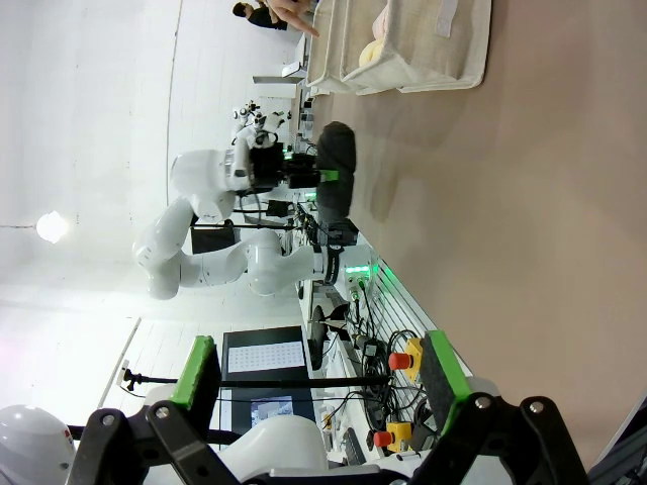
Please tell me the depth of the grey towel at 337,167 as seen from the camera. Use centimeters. It's about 72.5 centimeters away.
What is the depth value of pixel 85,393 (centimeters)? 267.8 centimeters from the camera.
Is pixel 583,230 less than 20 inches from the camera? Yes
